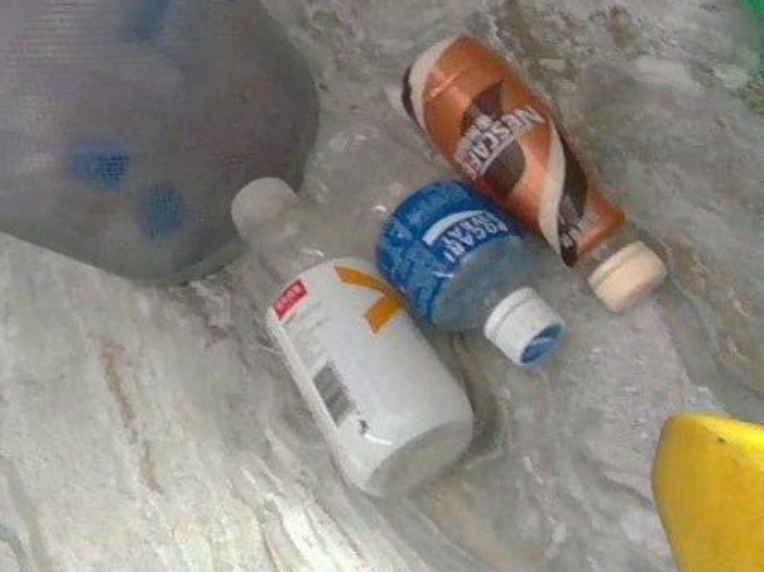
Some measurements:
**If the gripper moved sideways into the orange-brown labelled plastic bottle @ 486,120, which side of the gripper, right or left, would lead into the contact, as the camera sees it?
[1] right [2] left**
[1] right

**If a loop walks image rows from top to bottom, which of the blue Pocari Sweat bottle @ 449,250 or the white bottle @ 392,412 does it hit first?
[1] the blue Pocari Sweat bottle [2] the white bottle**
[1] the blue Pocari Sweat bottle

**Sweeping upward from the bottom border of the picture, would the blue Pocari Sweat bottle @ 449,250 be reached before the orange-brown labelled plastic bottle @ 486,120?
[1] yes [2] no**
[1] yes

